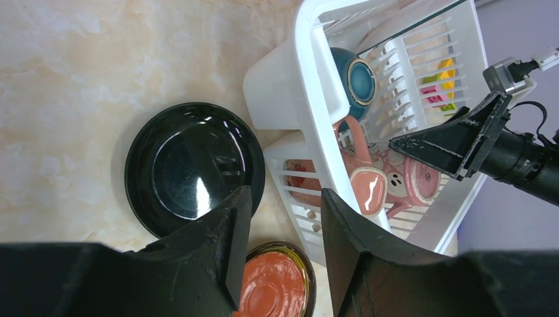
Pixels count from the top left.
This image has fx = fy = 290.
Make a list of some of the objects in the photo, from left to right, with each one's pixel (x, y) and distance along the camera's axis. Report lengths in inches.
1. black plate: [188, 158], 11.6 in
2. white plastic dish rack: [297, 86], 9.0 in
3. blue cup: [358, 80], 14.4 in
4. pink mug: [368, 183], 10.7 in

